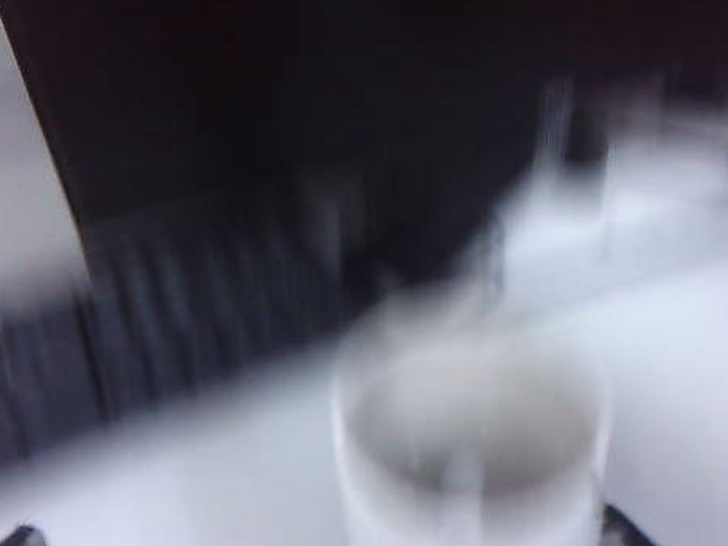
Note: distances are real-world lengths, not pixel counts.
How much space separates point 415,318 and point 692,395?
15.4cm

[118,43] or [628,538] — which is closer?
[628,538]

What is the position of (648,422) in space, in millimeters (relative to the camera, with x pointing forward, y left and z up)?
(369, -145, -76)

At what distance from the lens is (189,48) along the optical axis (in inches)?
12.79

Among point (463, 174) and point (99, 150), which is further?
point (463, 174)

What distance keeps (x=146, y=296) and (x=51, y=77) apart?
15.8 centimetres

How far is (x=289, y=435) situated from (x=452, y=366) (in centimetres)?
16.0

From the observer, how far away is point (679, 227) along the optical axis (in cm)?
49.2

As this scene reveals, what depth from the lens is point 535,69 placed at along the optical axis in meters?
0.405

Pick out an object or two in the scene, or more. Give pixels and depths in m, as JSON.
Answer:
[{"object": "blurred cup", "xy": [470, 489], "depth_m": 0.260}]

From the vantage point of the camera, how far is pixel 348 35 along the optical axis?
35.0cm

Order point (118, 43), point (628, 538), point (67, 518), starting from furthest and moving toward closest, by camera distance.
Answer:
point (67, 518), point (118, 43), point (628, 538)

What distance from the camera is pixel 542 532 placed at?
18.9 cm

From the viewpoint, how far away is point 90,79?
317 mm

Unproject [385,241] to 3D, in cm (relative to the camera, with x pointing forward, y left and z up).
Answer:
(44.8, -1.3, 1.9)

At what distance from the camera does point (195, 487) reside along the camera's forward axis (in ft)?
1.174

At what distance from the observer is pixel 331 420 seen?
0.384m

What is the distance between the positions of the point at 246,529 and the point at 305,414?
69mm
